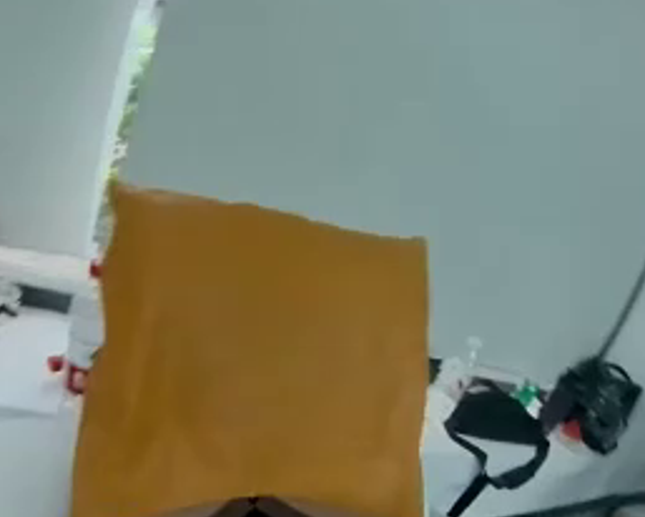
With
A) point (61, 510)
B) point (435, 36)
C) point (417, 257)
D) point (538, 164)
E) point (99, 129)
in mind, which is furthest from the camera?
point (538, 164)

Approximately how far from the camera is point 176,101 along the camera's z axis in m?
0.555

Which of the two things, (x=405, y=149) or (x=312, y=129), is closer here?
(x=312, y=129)

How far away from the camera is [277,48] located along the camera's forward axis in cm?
59.4

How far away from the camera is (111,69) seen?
1.816 feet

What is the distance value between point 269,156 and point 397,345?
411 millimetres

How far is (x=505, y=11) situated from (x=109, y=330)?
946mm

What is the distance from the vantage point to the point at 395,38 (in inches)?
26.36

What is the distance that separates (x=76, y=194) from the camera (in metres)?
0.604

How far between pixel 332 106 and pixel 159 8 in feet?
1.080

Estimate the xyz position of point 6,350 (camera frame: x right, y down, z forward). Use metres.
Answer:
(-0.508, 0.135, 0.467)

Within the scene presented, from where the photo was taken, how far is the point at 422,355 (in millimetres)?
379

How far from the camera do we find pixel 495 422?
2.986 ft

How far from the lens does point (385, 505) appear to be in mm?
290

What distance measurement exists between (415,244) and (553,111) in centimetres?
71.0

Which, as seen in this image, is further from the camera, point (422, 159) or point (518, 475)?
point (518, 475)

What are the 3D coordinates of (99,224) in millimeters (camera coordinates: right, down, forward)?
(-407, -74, 627)

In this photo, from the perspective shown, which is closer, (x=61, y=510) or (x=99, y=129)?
(x=61, y=510)

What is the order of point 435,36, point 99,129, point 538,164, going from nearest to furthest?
point 99,129, point 435,36, point 538,164

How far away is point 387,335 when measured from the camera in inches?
14.60

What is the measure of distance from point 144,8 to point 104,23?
2.76 inches

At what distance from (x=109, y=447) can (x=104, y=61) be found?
60.4 cm

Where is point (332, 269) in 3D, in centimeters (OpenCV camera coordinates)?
(1.0, 1.1, 37.7)
